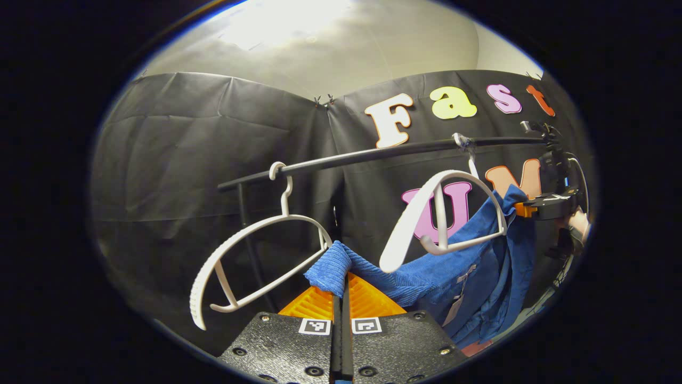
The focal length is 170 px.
Operator: The thin clothes rail @ (373, 152) is how far from the camera (cm)?
Robot: Estimated at 22.2 centimetres.
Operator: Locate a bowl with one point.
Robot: I can't see the bowl here.
Operator: If I'm looking through this camera, how far away is pixel (259, 152) (cm)?
Robot: Around 55.6 centimetres.
